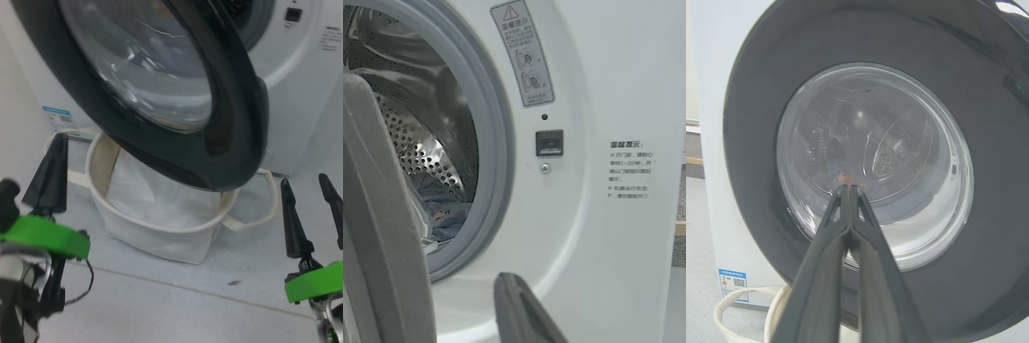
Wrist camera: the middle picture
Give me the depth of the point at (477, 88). about 37.8 cm
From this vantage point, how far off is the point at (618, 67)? about 34.0 cm
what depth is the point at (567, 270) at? about 40.1 cm
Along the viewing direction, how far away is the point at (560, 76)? about 36.5 cm
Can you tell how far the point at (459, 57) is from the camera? about 37.1 cm
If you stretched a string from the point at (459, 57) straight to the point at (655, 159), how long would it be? about 17.3 cm
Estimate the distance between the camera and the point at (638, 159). about 35.7 cm
